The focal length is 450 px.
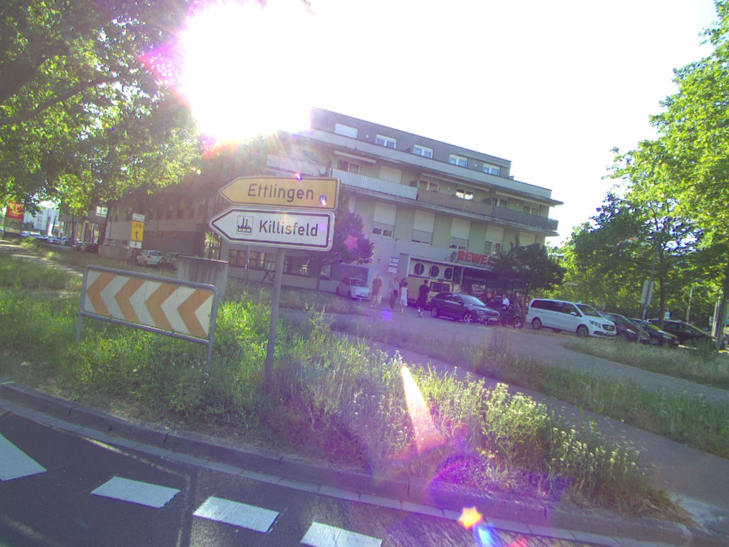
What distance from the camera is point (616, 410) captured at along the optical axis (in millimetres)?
6662

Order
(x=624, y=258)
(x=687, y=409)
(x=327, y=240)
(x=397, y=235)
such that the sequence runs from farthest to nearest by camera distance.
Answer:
(x=397, y=235), (x=624, y=258), (x=687, y=409), (x=327, y=240)

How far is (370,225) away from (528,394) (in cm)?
3130

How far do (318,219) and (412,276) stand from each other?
33749 millimetres

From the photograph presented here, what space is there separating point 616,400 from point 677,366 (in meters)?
7.96

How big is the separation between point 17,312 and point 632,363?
51.1ft

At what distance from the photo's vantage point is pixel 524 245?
145 ft

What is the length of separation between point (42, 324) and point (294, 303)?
1065 cm

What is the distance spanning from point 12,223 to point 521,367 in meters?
83.3

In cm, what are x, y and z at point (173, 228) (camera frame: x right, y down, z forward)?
(-2196, -499, 5110)

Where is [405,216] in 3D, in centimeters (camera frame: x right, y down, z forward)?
(348, -476, 3907)

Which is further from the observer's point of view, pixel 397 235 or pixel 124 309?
pixel 397 235

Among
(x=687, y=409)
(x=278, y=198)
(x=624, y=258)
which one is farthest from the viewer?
(x=278, y=198)

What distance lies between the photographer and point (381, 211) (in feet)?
126

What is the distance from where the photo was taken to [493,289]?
43330mm

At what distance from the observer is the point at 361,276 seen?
3767 cm

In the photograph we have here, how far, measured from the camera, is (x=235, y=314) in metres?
8.31

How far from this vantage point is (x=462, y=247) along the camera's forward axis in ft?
136

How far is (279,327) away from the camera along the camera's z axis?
7443 mm

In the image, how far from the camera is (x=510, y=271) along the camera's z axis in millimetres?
37749

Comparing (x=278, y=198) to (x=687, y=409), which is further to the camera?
(x=278, y=198)

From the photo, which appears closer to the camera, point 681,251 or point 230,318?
point 230,318

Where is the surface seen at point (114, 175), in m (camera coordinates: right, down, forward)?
(-21.95, -8.28, 38.96)
